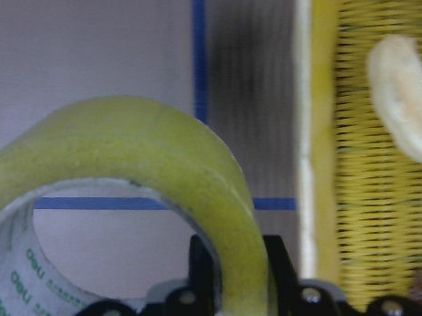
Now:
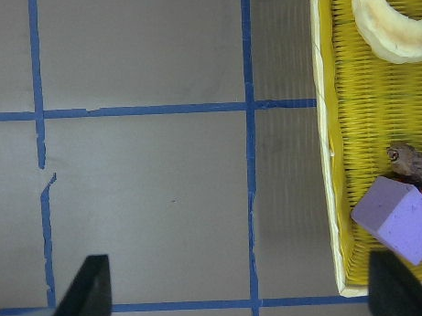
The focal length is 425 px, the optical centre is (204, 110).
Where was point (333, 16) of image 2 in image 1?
[337, 80]
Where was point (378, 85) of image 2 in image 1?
[400, 185]
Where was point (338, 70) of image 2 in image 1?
[339, 162]
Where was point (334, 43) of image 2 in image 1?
[336, 121]
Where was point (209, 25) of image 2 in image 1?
[143, 83]
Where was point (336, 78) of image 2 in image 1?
[336, 173]
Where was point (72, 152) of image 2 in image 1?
out of view
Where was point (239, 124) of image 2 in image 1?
[187, 230]
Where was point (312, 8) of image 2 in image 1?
[298, 86]
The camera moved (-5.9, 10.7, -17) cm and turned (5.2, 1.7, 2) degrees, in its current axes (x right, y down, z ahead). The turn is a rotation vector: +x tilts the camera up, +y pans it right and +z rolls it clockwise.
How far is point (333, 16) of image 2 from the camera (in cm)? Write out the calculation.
Match in image 1: (337, 80)
Lens distortion: small
With the camera's turn undone = (337, 80) rotated by (-5.2, -1.7, -2) degrees = (322, 114)
Disparity in y = 114 - 16 = 98 px
Pixels from centre = 114 - 110 = 4 px
Depth = (focal length × move down - pixels from centre × move ahead) / disparity = (425 × 10.7 - 4 × (-17)) / 98 = (4547.5 - (-68)) / 98 = 4615.5 / 98 = 47.1 cm
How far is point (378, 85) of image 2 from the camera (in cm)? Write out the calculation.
Match in image 1: (400, 185)
Lens distortion: small
With the camera's turn undone = (400, 185) rotated by (-5.2, -1.7, -2) degrees = (392, 217)
Disparity in y = 217 - 85 = 132 px
Pixels from centre = 217 - 110 = 107 px
Depth = (focal length × move down - pixels from centre × move ahead) / disparity = (425 × 10.7 - 107 × (-17)) / 132 = (4547.5 - (-1819)) / 132 = 6366.5 / 132 = 48.2 cm
